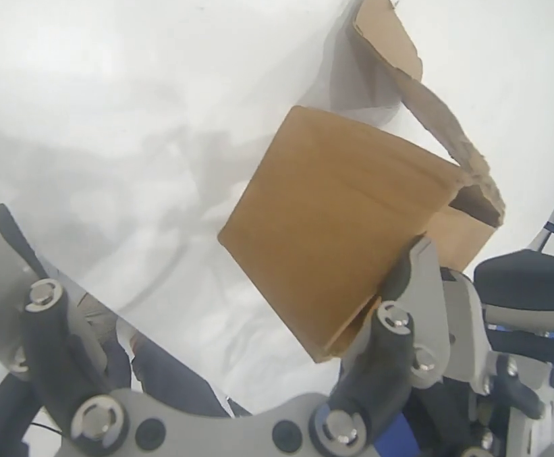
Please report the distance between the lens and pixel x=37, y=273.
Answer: Around 0.076 m.
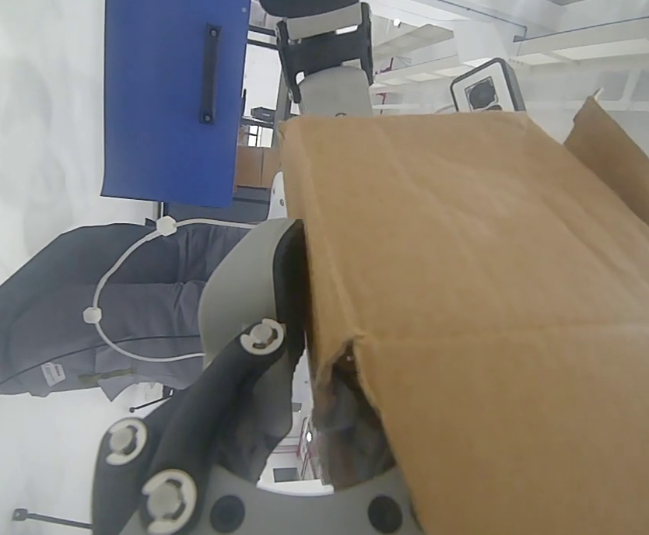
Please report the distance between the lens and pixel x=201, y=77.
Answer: Around 0.534 m.
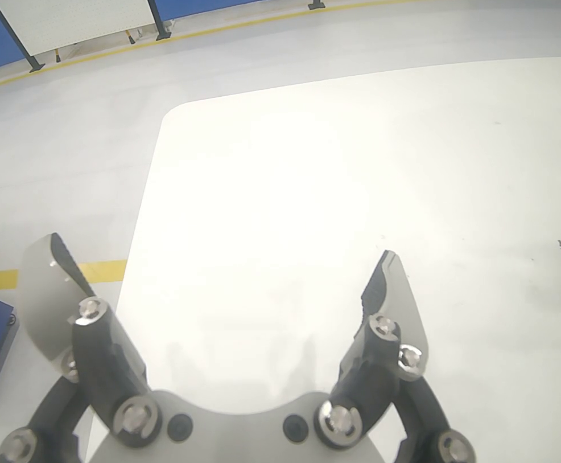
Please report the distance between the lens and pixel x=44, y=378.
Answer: Around 0.867 m.
